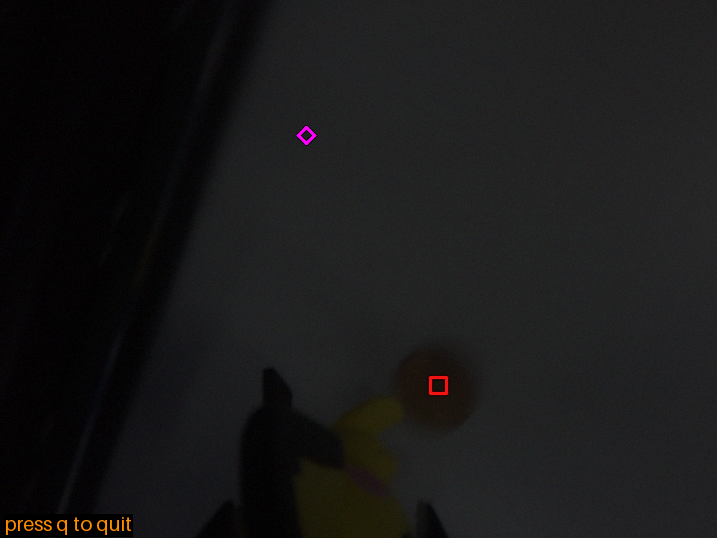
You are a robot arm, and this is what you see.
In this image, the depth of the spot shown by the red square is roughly 13.2 cm.
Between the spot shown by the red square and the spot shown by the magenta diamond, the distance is 6.8 cm.
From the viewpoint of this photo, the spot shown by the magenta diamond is 14.3 cm away.
